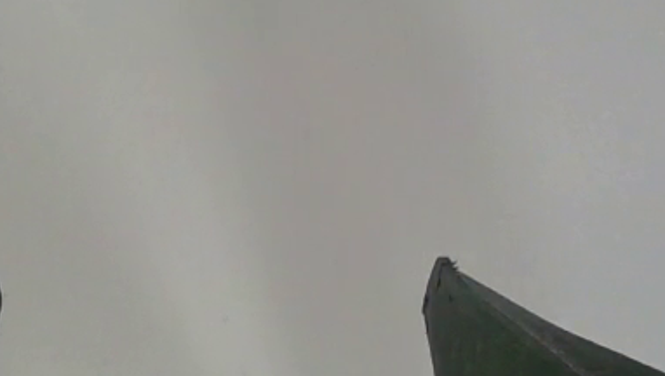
(1) Could you check if the surface at (155, 126) is closer to the camera than 5.9 inches?
[A] Yes
[B] No
Solution: [B] No
(2) I'd like the distance from the camera to the surface at (101, 267).
[A] 131 inches
[B] 60 inches
[C] 13 inches
[D] 28 inches
Solution: [C] 13 inches
(3) Can you tell how far the surface at (101, 307) is from the camera?
[A] 3 inches
[B] 13 inches
[C] 8 inches
[D] 5 inches
Solution: [B] 13 inches
(4) How far is the surface at (352, 35) from me, looking through this camera?
[A] 20 inches
[B] 30 inches
[C] 13 inches
[D] 9 inches
Solution: [C] 13 inches
(5) Estimate the camera's range to the surface at (220, 171).
[A] 7 inches
[B] 13 inches
[C] 2 inches
[D] 4 inches
Solution: [B] 13 inches
